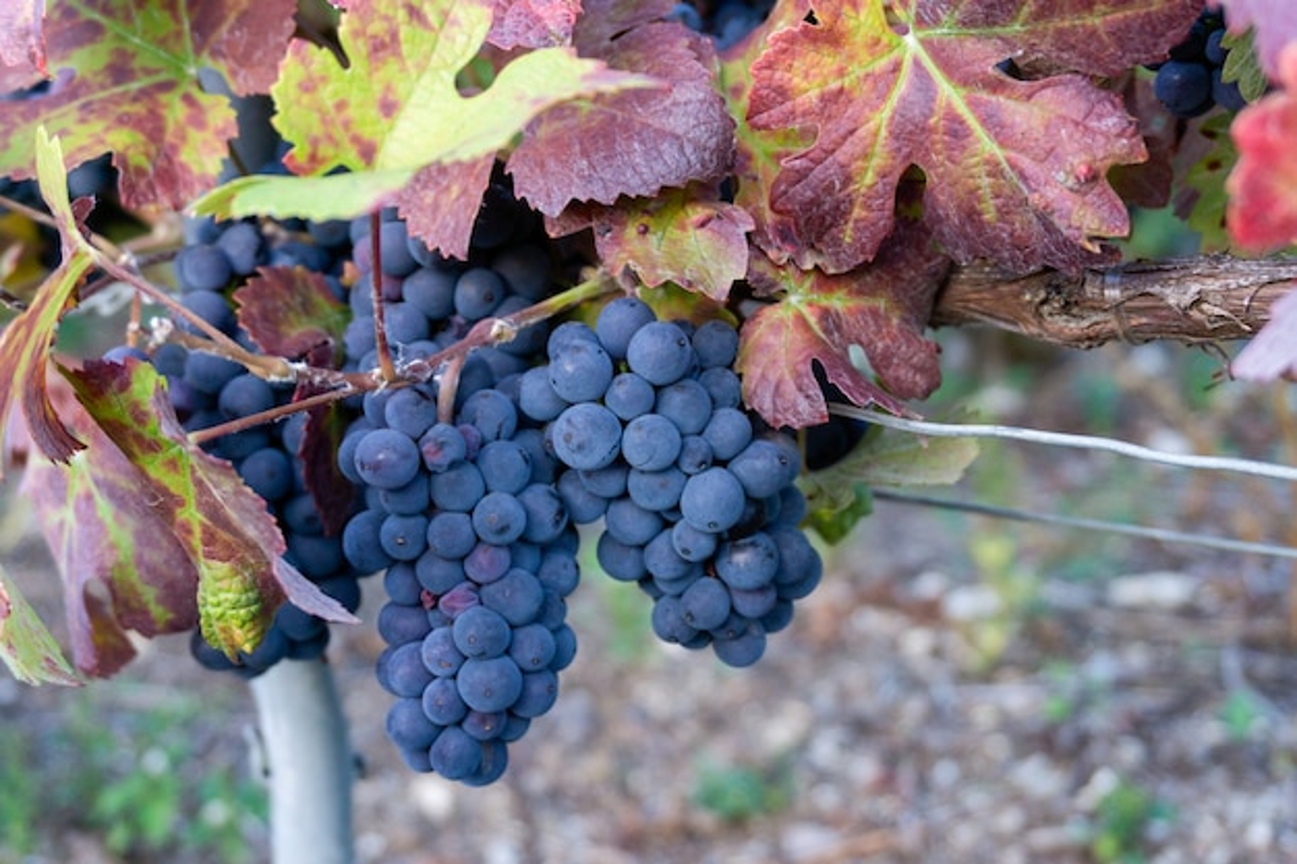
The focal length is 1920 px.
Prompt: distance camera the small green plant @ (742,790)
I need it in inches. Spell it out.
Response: forty-seven inches

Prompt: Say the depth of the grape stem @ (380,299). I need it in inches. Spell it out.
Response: sixteen inches

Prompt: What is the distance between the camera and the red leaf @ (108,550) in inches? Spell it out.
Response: eighteen inches

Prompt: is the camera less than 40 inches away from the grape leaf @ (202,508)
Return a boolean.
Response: true

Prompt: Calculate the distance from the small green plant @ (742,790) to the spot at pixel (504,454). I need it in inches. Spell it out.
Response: thirty-one inches

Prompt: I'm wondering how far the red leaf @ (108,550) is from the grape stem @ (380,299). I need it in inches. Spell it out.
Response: four inches

